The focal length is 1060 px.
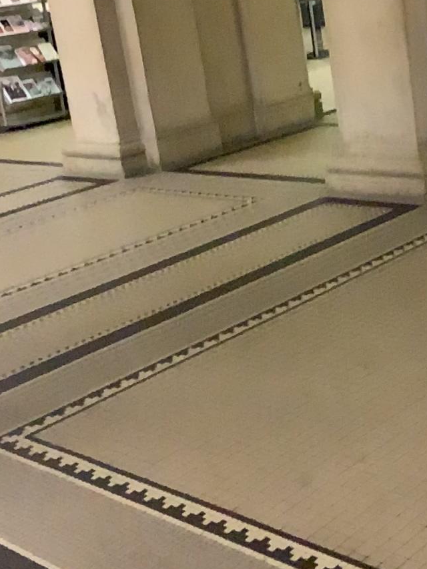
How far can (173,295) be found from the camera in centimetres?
461

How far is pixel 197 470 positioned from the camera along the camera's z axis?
3.08 metres

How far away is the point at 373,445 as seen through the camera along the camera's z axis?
9.96 ft

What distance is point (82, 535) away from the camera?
282 centimetres

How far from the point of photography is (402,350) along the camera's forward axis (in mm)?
3657

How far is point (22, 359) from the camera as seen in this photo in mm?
4159
